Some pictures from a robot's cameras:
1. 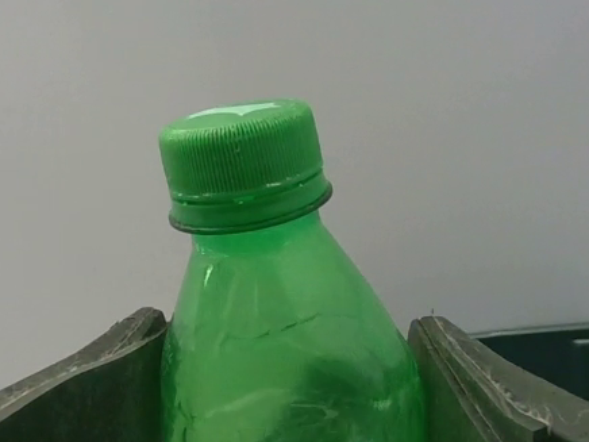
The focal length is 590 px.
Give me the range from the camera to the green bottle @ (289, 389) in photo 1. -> 10.2 cm
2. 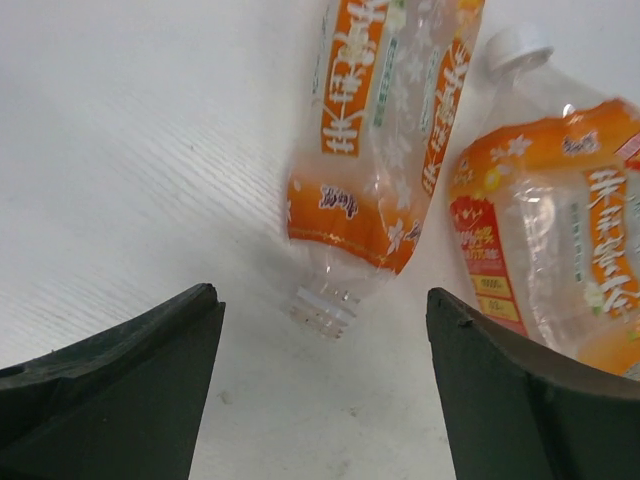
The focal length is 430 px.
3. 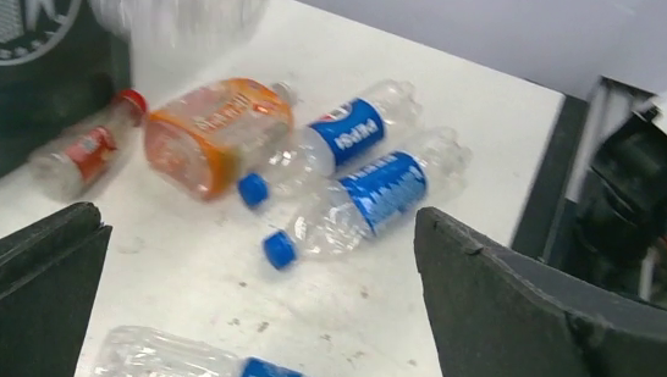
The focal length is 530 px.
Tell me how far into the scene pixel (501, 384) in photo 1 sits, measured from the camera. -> 9.3 cm
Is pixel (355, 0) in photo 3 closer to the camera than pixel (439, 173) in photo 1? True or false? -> false
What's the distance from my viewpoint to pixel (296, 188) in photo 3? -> 53.8 cm
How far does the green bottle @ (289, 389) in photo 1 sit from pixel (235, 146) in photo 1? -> 4.3 cm
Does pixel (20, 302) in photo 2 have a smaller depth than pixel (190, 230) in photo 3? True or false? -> true
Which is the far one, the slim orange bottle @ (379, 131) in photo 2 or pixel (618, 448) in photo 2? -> the slim orange bottle @ (379, 131) in photo 2
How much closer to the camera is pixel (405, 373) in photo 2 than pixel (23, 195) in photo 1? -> 43.8 cm
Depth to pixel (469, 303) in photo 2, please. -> 25.4 cm
